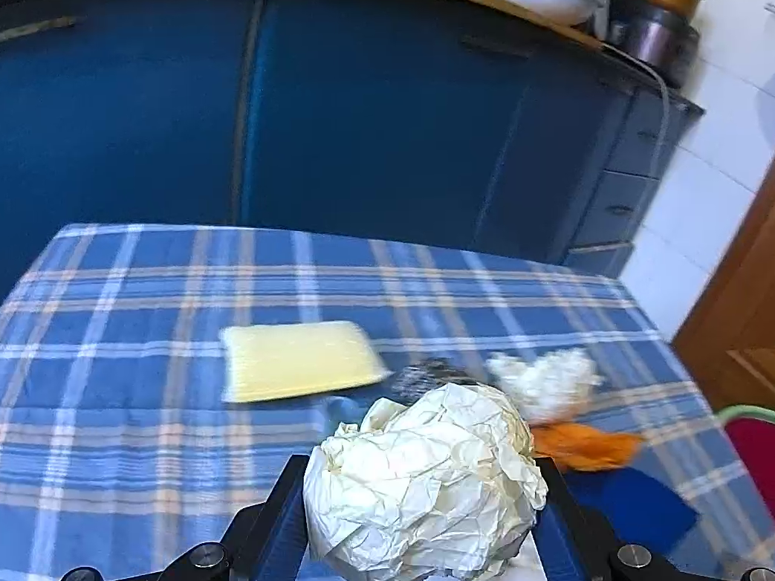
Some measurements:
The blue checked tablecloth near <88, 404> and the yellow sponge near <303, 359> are 13.2 centimetres apart.
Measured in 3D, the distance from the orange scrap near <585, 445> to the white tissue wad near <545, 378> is 4.6 centimetres.
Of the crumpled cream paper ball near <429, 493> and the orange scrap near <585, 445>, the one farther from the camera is the orange scrap.
